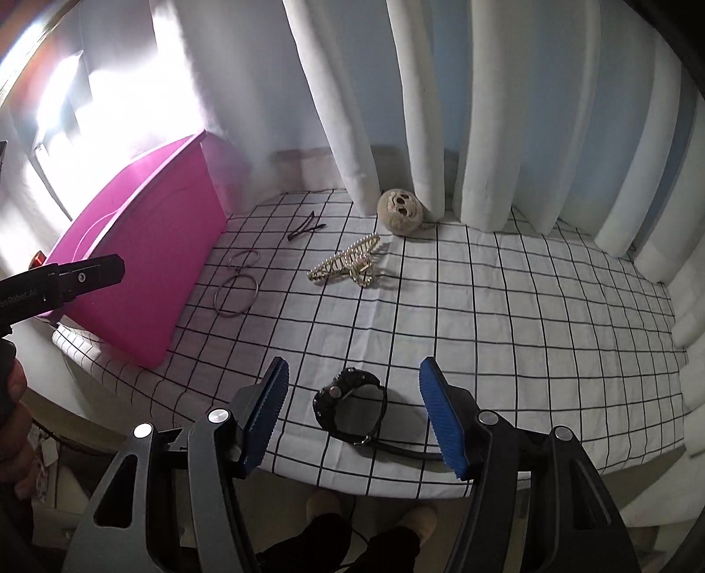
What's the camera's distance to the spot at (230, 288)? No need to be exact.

Looks like 14 inches.

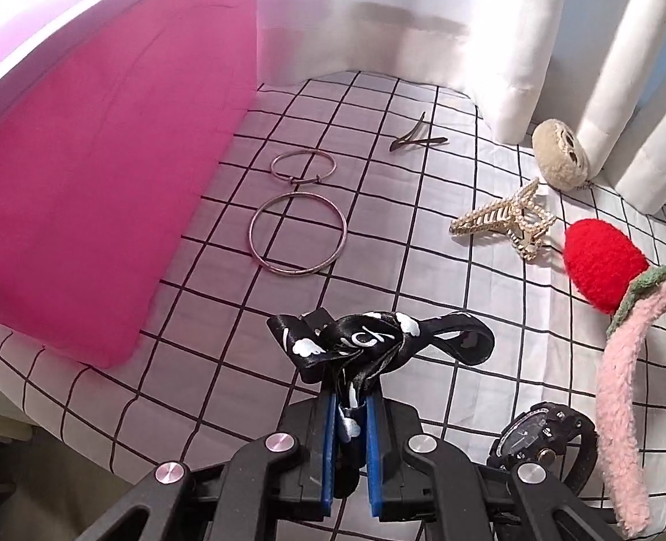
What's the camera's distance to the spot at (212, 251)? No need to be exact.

Looks like 10 inches.

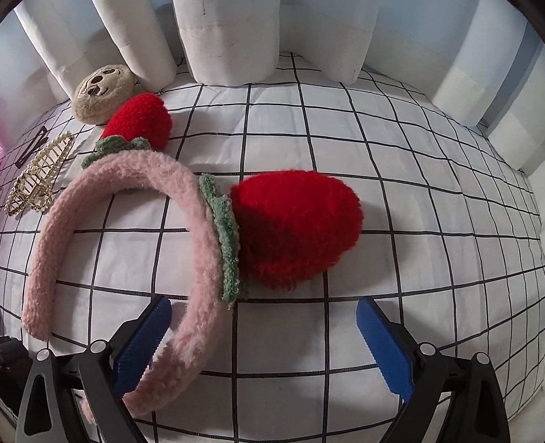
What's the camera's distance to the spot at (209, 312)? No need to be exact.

Looks like 3 inches.

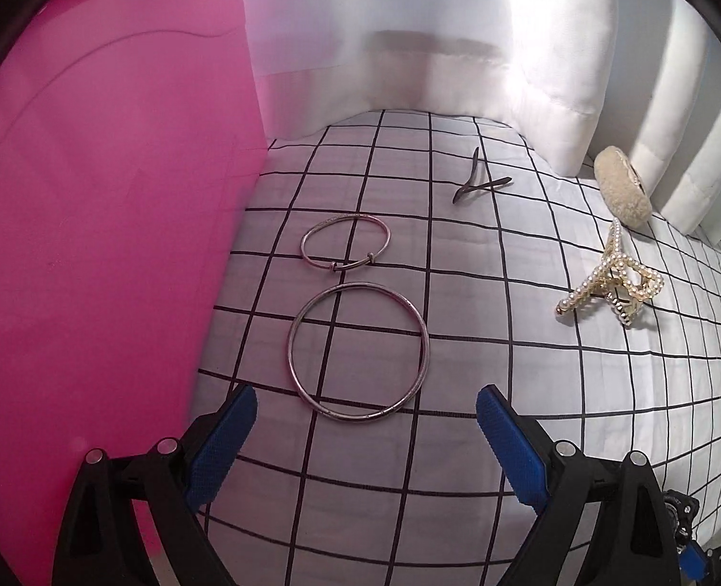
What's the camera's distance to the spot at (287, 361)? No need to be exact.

Looks like 6 inches.

